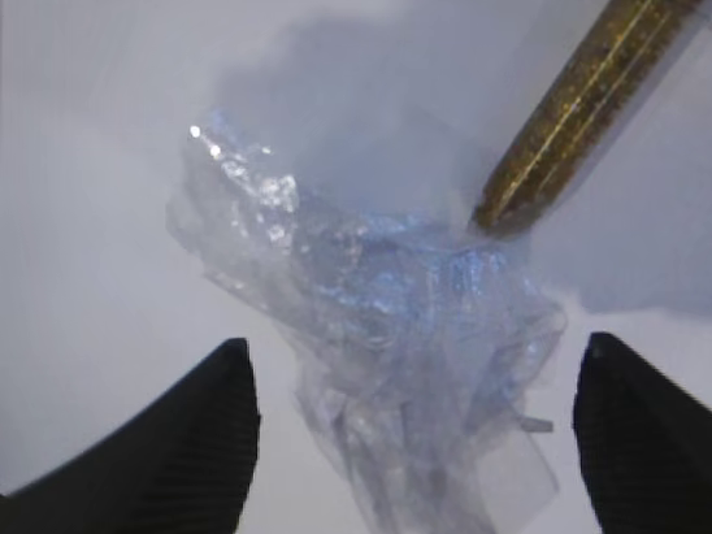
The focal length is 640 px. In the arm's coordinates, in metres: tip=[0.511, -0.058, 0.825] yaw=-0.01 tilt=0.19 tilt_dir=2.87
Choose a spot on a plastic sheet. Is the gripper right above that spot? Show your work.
Plastic sheet: pixel (377, 348)
Where the gripper would land: (435, 275)
Gap right in the image: about -0.015 m
Gap up in the image: about -0.021 m
Image right, in the arm's axes = (cos(yaw), sin(yaw)) = (cos(-0.01), sin(-0.01)) = (1.000, -0.010)
Image up, in the arm's axes = (-sin(yaw), cos(yaw)) = (0.010, 1.000)
Move = gap right * image right + gap up * image up = -0.015 * (1.000, -0.010) + (-0.021) * (0.010, 1.000) = (-0.015, -0.021) m
New position = tip + move = (0.511, -0.058) + (-0.015, -0.021) = (0.496, -0.079) m
Length of the move = sqrt((-0.015)^2 + (-0.021)^2) = 0.026 m
Lined up (within 0.02 m)? 0.026 >= 0.02, so no
